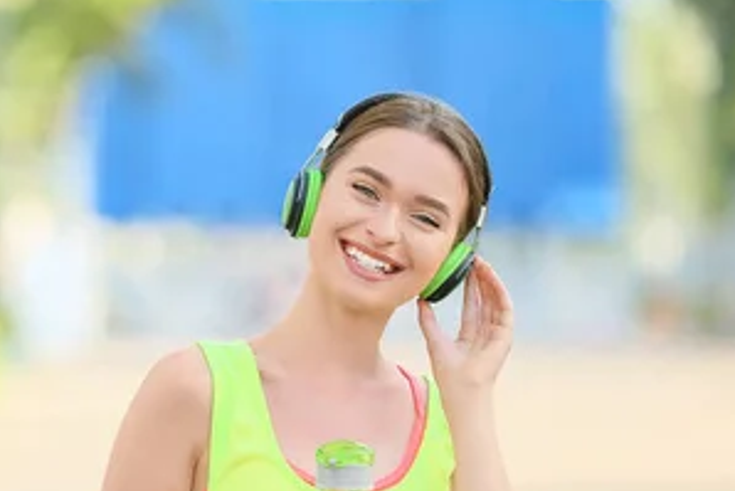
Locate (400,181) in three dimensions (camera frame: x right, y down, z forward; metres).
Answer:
(0.04, -0.08, 5.37)

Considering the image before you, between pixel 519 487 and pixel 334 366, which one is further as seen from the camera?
pixel 519 487

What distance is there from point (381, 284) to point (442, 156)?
0.18m

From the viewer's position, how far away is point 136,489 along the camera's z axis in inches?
208

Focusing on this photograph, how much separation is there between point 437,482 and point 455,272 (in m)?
0.26

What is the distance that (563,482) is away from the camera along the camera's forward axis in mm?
38152

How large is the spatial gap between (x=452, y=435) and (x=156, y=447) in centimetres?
35

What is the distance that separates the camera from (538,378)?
78765 millimetres

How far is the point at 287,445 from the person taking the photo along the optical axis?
5.30 m

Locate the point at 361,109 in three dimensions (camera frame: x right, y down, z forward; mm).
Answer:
(-7, -162, 5447)

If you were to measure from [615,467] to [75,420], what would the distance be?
17178 millimetres

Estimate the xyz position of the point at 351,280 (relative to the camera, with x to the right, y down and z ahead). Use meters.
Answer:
(-0.02, 0.04, 5.33)

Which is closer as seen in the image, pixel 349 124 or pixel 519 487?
pixel 349 124

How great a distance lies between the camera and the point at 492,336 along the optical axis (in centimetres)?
544

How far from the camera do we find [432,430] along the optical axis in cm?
538

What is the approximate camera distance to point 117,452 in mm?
5311

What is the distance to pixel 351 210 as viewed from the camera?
535 cm

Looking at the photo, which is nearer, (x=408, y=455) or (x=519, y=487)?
(x=408, y=455)

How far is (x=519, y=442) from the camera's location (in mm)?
47341

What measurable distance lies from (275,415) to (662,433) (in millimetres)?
45137

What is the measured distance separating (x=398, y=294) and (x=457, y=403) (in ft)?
0.49
